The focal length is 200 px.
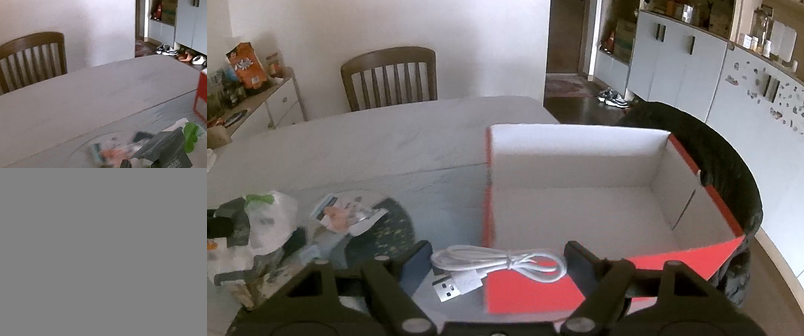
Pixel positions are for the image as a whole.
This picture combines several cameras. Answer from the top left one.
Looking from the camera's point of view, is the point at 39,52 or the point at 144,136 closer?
the point at 144,136

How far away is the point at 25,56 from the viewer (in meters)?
1.182

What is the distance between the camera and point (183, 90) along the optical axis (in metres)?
0.532

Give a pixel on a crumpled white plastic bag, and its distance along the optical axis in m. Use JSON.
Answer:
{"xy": [206, 152], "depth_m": 0.142}

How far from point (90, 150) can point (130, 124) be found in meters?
0.109

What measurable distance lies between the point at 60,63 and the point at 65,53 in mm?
70

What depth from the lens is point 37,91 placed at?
589mm

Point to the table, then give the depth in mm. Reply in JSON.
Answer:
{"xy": [34, 104], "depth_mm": 530}

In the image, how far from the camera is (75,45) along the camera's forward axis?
52.16 inches

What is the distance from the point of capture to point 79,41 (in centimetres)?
132.4

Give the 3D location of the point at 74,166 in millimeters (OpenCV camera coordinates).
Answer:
(-57, 145, 341)

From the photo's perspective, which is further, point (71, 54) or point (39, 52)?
point (71, 54)

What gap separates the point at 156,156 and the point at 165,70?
1.798 ft

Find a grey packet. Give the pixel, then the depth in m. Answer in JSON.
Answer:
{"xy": [166, 149], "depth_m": 0.138}

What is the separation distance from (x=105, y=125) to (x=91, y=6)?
1025 millimetres

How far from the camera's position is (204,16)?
213.8cm

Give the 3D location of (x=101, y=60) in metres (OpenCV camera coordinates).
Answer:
(-0.018, -0.173, 1.464)

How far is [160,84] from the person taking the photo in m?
0.572

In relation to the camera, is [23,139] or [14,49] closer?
[23,139]

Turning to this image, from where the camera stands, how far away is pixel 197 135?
0.147 m
